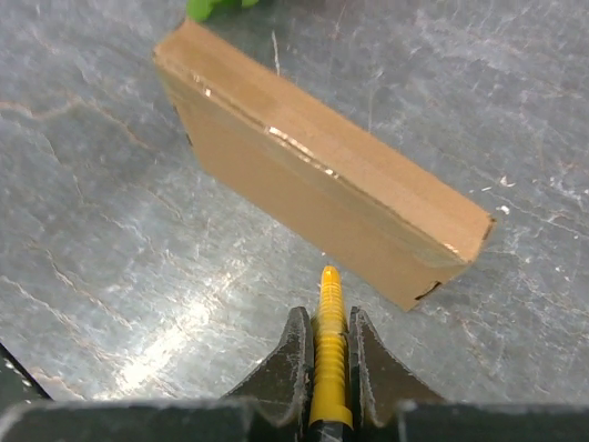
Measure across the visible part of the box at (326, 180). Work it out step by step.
Actual size: about 19.4 cm
Opposite edges: (158, 68), (461, 271)
Size in pixels = sqrt((461 - 158)^2 + (271 - 68)^2) = 365 px
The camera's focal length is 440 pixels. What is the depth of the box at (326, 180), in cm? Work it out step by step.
Distance from the camera = focal length * actual size / size in pixels = 440 * 19.4 / 365 = 23.4 cm
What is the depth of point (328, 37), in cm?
38.5
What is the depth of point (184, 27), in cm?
23.0
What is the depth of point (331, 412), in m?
0.090
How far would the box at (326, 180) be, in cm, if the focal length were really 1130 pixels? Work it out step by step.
Distance from the camera = focal length * actual size / size in pixels = 1130 * 19.4 / 365 = 60.1 cm
